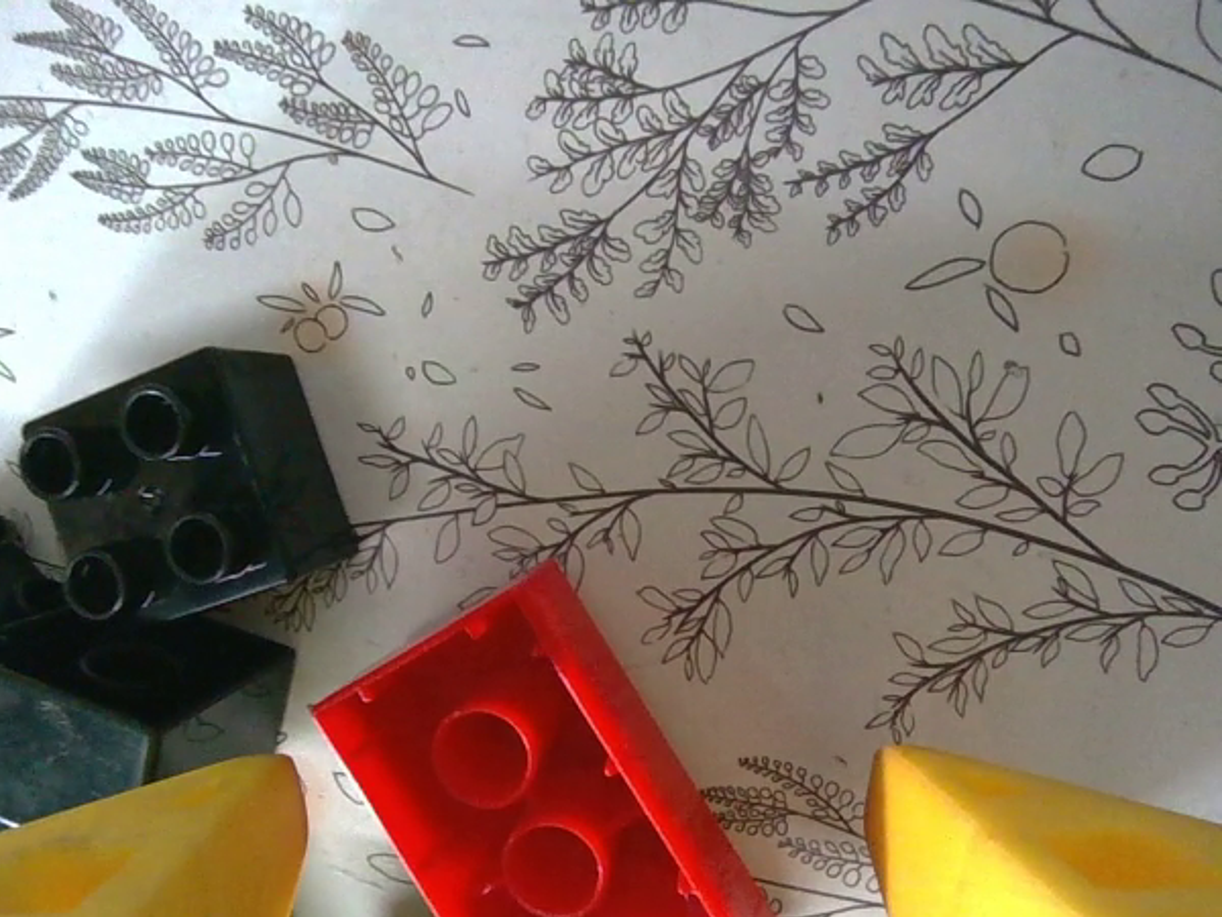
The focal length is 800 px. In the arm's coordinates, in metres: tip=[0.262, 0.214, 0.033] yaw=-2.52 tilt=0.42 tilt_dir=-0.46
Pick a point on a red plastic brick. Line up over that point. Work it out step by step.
Red plastic brick: at (540, 810)
Where the gripper would land: (587, 788)
Offset right in the picture ~ -0.006 m
Offset up in the picture ~ -0.003 m
Picture right, in the arm's axes = (cos(yaw), sin(yaw)) = (cos(-2.52), sin(-2.52)) = (-0.813, -0.582)
Picture up, in the arm's axes = (-sin(yaw), cos(yaw)) = (0.582, -0.813)
Move = offset right * picture right + offset up * picture up = -0.006 * (-0.813, -0.582) + (-0.003) * (0.582, -0.813) = (0.003, 0.006) m
Target = tip + move = (0.262, 0.214) + (0.003, 0.006) = (0.265, 0.220) m
Distance to move = sqrt(0.003**2 + 0.006**2) = 0.007 m
Already lined up (within 0.02 m)? 0.007 < 0.02, so yes
